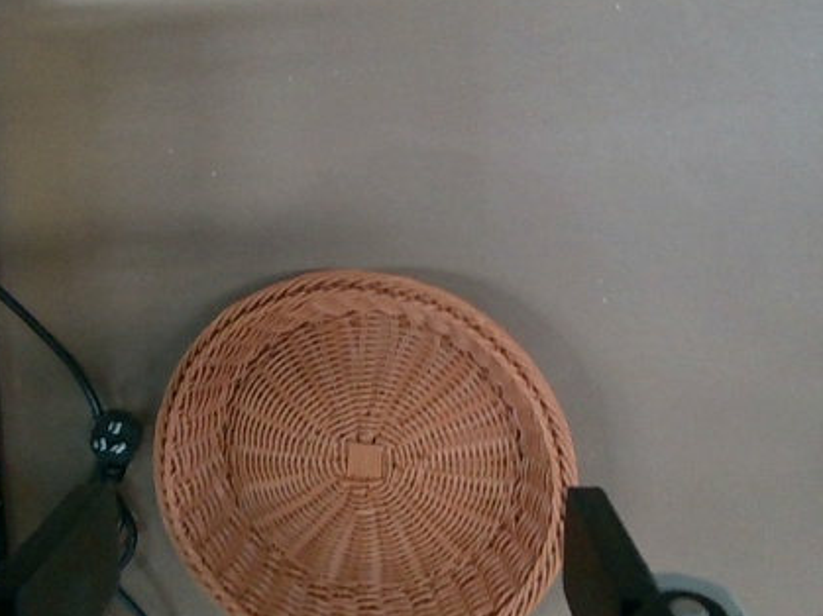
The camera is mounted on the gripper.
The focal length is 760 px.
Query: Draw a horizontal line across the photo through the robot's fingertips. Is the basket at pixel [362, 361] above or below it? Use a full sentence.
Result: The basket at pixel [362, 361] appears above the robot's fingertips in the photo.
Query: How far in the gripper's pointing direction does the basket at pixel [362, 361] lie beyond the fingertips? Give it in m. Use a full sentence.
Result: In the gripper's forward direction, the gap from the tips to the basket at pixel [362, 361] measures 0.370 metres.
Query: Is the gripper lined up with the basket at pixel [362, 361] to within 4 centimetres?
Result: No
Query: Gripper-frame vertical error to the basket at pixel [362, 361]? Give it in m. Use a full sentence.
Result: The gripper's vertical error to the basket at pixel [362, 361], expressed in its own frame, is 0.089 metres down.
